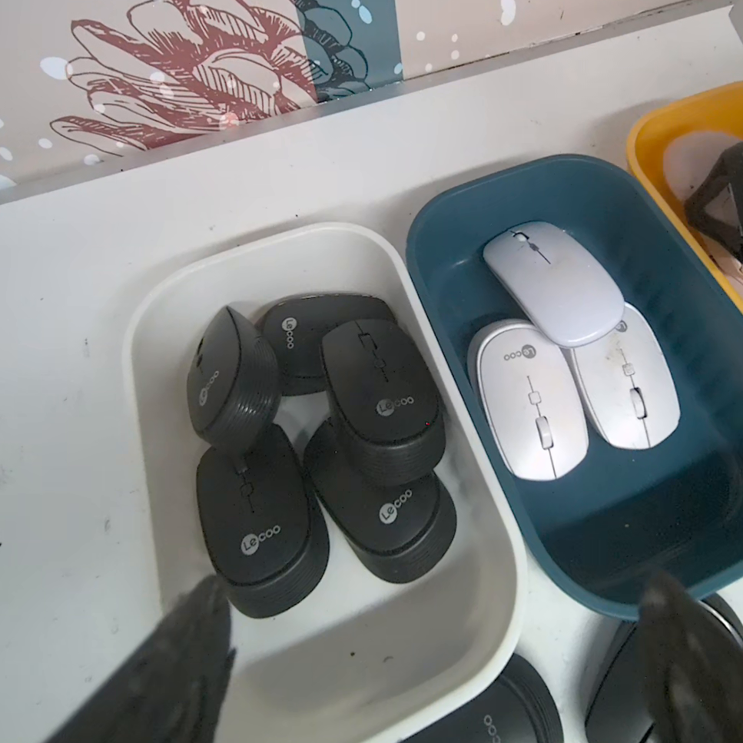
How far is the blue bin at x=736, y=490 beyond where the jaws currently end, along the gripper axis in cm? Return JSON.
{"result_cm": 16}

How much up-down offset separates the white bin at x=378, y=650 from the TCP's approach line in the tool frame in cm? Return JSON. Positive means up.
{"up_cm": -18}

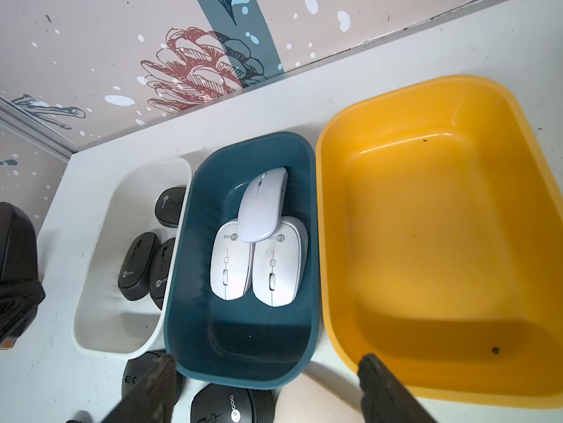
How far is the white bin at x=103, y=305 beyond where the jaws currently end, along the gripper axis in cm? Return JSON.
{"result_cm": 21}

